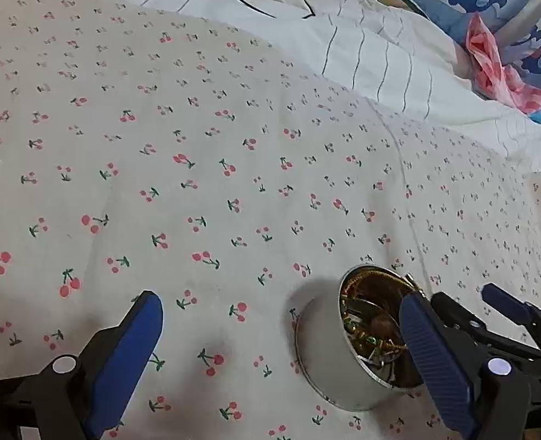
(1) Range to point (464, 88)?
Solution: I'd estimate 0.611 meters.
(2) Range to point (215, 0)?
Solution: I'd estimate 0.439 meters.
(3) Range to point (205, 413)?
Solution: I'd estimate 0.164 meters.
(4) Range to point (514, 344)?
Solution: I'd estimate 0.161 meters.
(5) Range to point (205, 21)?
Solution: I'd estimate 0.384 meters.
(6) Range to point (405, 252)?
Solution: I'd estimate 0.312 meters.
